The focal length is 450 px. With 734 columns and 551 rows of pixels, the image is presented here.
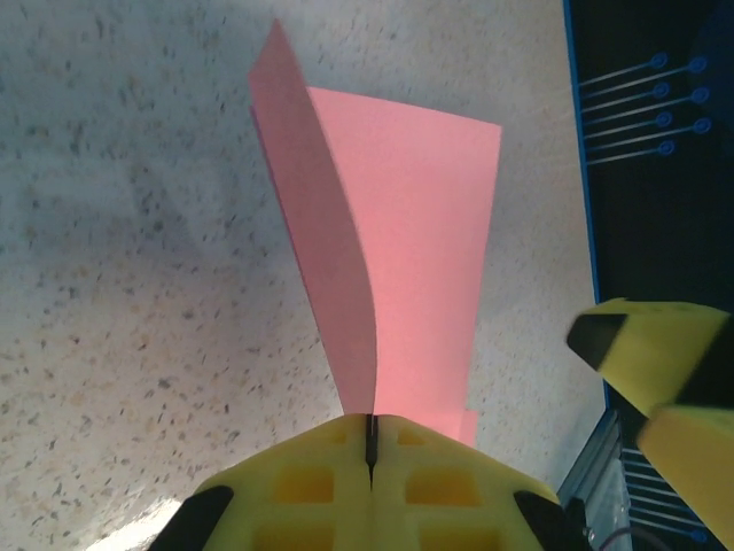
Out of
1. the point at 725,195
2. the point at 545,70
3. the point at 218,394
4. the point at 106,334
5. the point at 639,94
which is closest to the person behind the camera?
the point at 106,334

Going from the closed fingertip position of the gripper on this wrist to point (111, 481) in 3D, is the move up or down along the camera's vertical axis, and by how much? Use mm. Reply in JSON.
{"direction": "down", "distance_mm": 35}

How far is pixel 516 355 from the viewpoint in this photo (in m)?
0.40

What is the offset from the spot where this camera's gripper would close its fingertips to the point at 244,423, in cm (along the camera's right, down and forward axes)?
(-5.3, 2.8, 9.5)

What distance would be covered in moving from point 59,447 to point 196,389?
0.154 feet

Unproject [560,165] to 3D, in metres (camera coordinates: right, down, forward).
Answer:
(0.227, -0.128, 0.521)

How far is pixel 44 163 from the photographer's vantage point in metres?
0.14

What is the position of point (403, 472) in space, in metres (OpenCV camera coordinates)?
(0.006, 0.030, 0.068)

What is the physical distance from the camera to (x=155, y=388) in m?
0.16

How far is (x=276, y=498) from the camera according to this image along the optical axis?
68mm

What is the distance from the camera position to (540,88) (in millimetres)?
487

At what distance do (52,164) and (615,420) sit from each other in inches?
28.50

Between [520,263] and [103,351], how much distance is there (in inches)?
13.99

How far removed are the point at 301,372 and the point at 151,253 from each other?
0.09 meters

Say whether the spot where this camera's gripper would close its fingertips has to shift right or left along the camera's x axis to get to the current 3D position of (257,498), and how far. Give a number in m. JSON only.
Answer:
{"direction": "left", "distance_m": 0.016}

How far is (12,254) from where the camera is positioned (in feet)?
0.43

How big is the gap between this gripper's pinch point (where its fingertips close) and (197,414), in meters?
0.11

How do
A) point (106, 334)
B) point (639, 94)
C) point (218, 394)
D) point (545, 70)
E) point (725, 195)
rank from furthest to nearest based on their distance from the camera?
point (639, 94) → point (725, 195) → point (545, 70) → point (218, 394) → point (106, 334)

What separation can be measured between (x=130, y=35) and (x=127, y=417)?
0.14 metres

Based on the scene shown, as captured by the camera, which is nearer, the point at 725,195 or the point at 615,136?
the point at 725,195

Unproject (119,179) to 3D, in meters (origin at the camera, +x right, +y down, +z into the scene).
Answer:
(-0.087, -0.033, 0.156)

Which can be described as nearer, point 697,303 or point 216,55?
point 216,55

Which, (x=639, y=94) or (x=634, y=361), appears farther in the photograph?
(x=639, y=94)

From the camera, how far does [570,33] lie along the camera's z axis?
1.981ft

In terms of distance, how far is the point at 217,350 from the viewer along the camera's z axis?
181 mm

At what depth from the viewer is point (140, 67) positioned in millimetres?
163

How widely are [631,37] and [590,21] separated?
0.06 meters
